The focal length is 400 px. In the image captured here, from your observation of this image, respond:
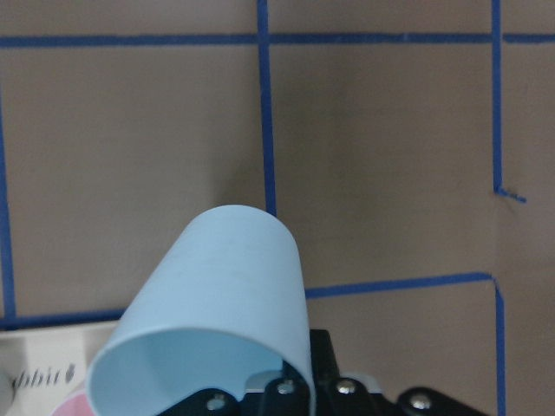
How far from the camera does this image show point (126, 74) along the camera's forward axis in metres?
0.363

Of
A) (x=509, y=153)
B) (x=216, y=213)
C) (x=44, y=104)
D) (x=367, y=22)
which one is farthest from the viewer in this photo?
(x=509, y=153)

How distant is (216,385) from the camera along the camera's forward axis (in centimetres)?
15.3

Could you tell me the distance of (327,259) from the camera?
399 millimetres

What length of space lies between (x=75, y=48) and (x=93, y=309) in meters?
0.236

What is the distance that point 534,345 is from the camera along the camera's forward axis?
43.7 cm

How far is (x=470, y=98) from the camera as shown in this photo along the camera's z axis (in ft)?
1.351

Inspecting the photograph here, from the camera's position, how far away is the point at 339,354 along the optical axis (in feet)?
1.330

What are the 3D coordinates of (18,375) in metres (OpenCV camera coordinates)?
(-0.234, 0.149, 0.359)

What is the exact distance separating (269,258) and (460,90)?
0.355 metres

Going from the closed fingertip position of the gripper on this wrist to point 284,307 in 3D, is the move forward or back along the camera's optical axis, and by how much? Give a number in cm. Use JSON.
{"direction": "back", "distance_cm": 3.4}

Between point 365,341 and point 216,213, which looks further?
point 365,341

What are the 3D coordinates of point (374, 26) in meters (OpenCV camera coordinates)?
(0.092, -0.180, 0.393)

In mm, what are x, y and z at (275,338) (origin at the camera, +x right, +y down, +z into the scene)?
(-1, 37, 114)

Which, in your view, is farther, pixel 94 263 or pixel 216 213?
pixel 94 263

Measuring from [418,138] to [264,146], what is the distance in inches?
6.14

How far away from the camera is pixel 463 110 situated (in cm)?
41.1

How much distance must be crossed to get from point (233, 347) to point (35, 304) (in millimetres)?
288

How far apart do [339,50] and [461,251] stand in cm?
24.0

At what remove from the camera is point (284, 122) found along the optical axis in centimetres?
38.6

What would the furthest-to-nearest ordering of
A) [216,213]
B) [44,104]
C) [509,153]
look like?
[509,153]
[44,104]
[216,213]

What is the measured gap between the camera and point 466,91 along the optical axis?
1.348 feet

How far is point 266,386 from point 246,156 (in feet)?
0.942

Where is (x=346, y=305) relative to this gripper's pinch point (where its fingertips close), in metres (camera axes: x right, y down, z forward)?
(0.055, 0.039, 0.244)

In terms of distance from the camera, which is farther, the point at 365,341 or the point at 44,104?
the point at 365,341

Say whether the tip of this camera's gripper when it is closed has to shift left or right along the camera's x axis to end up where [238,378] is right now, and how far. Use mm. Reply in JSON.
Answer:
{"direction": "left", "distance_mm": 29}

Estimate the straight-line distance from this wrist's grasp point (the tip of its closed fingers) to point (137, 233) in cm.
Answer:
25.8
